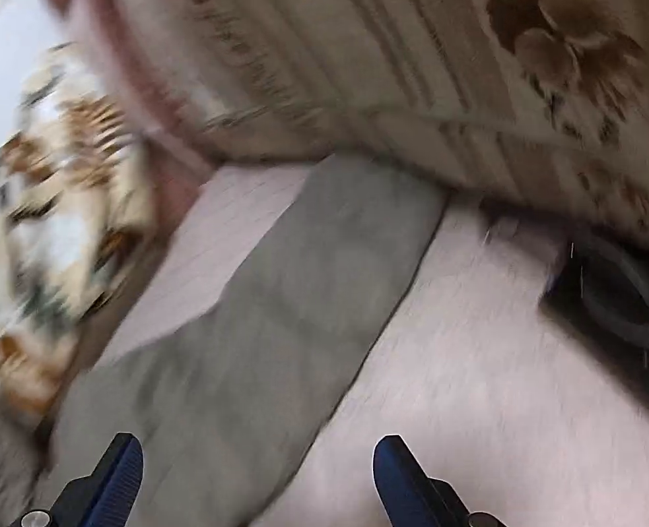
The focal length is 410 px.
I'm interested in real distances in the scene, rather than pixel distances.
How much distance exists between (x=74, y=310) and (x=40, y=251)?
0.098 metres

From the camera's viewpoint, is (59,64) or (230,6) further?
(59,64)

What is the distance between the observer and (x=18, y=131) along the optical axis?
49.3 centimetres

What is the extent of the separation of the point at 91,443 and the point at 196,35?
35.8cm

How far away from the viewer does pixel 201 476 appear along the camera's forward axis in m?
0.217

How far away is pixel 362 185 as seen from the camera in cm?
30.0

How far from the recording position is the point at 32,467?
346mm

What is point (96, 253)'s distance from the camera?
0.429 m

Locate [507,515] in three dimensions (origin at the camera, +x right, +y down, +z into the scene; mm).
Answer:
(95, 114, 153)

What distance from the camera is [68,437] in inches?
9.50

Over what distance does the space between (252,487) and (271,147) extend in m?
0.340

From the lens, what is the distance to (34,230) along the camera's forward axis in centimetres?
43.5

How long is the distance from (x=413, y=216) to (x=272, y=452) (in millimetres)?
177

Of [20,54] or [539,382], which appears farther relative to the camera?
[20,54]

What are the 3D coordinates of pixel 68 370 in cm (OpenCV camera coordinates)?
(-33.5, 13.3, 44.1)

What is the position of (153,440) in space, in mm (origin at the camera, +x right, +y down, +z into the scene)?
(-113, 117, 233)

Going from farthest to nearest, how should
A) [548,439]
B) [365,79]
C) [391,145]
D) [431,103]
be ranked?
[391,145] > [365,79] > [431,103] > [548,439]

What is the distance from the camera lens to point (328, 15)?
0.651ft

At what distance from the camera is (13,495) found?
1.063 feet

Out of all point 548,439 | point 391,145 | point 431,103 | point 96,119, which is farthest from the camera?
point 96,119

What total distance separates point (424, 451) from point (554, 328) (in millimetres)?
99

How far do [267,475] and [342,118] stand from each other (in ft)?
0.829
